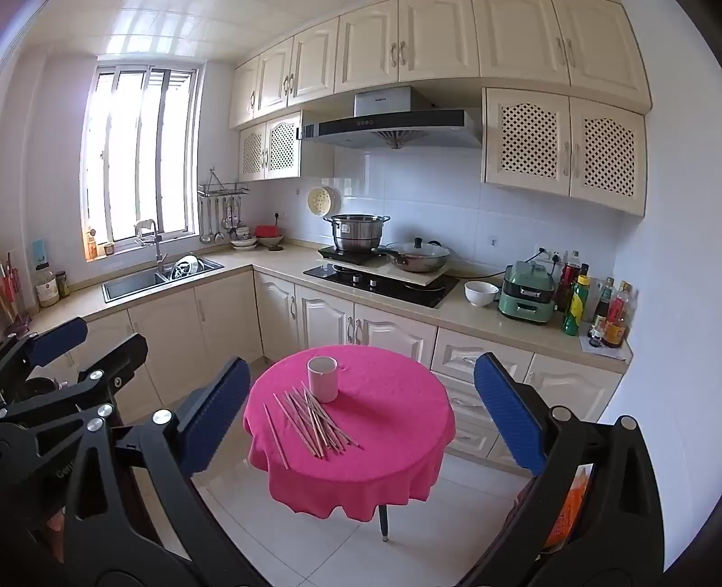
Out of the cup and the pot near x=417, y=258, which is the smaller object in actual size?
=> The cup
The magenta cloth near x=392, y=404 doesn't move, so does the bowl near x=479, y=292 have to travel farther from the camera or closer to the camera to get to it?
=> Closer
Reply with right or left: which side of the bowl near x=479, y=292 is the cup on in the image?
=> Left
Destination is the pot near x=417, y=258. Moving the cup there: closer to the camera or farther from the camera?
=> Farther
